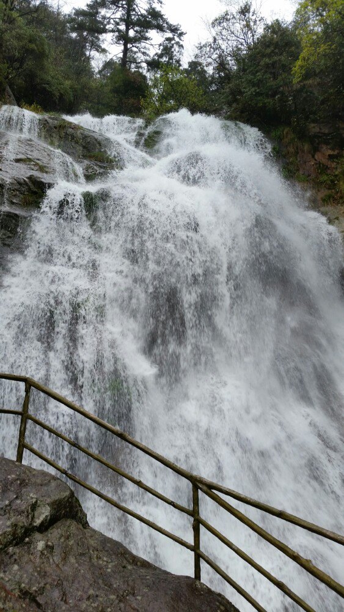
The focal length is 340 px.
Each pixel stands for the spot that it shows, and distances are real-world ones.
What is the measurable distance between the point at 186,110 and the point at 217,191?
8.21 meters

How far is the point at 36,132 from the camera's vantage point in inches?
432

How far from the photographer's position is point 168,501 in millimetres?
2336

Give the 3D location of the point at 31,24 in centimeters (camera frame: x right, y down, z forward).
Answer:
(-817, -1636, 2003)

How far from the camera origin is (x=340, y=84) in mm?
12602

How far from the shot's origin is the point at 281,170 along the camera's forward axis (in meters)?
12.7

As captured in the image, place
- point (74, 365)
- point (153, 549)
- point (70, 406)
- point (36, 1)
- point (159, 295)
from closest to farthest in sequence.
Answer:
1. point (70, 406)
2. point (153, 549)
3. point (74, 365)
4. point (159, 295)
5. point (36, 1)

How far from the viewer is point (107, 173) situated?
10.2 m

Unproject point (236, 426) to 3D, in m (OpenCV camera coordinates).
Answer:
(1.07, 2.00, 5.73)

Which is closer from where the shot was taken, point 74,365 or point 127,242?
point 74,365

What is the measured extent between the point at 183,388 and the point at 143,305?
6.33ft

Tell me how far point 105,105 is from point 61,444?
20.3 metres

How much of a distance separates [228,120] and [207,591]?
15.9 m

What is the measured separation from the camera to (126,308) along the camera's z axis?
695 cm

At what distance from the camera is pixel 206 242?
8.24 meters

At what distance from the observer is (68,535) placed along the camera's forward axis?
229 centimetres

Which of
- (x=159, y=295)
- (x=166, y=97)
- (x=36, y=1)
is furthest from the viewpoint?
(x=36, y=1)

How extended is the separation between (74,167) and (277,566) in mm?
9822

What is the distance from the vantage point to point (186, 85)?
1695 centimetres

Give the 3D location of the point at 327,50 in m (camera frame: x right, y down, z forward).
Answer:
(5.46, -8.94, 12.07)

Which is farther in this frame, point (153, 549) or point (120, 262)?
point (120, 262)

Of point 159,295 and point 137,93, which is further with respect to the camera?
point 137,93

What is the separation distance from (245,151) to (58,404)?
38.2 ft
